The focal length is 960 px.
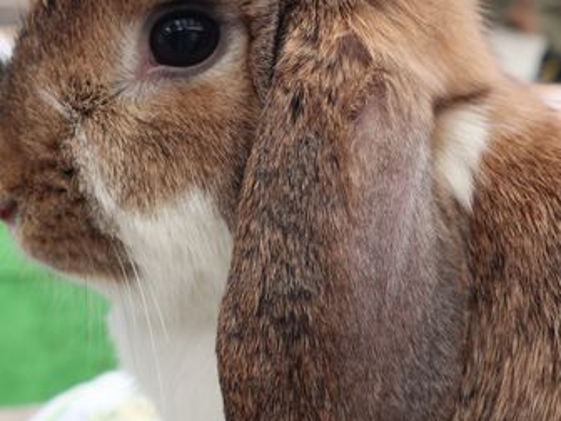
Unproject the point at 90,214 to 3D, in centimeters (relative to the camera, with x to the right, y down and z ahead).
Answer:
(-14, 0, 75)

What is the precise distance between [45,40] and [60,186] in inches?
4.6

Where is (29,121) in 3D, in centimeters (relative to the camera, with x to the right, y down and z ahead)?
(-20, -7, 76)

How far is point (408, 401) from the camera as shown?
671 millimetres

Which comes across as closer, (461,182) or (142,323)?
(461,182)

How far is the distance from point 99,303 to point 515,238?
670mm

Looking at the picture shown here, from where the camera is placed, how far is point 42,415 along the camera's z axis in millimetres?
1393

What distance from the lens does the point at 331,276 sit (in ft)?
2.07

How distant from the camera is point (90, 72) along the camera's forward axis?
2.42 ft

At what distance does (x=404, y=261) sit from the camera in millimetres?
644

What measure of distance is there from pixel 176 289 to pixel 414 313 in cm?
21

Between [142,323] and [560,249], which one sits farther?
[142,323]

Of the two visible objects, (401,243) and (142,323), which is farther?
(142,323)

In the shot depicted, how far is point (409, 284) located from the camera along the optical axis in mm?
647

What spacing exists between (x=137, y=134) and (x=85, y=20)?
102 mm

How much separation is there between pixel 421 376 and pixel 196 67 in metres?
0.28

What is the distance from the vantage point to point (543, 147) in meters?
0.73

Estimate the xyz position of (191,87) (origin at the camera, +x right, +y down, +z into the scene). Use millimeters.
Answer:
(-66, -92, 718)

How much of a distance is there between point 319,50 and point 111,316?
1.23 ft

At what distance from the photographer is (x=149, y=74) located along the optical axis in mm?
729

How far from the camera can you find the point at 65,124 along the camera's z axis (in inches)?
29.3
